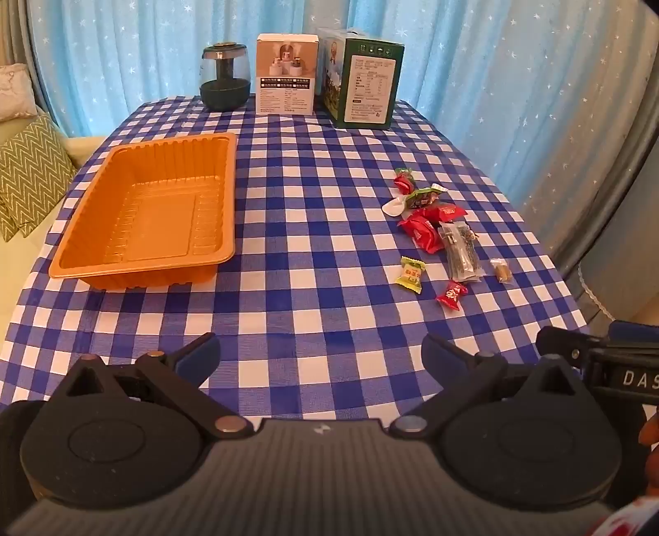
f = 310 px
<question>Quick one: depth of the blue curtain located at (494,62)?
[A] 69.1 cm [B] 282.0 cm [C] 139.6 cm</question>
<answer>A</answer>
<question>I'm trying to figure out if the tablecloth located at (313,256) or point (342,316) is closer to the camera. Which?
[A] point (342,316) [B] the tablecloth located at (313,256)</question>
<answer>A</answer>
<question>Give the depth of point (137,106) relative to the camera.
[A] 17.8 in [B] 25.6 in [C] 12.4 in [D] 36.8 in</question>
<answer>D</answer>
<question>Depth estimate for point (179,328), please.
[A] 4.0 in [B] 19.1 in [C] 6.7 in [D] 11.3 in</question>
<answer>D</answer>
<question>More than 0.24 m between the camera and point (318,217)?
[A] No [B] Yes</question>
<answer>B</answer>
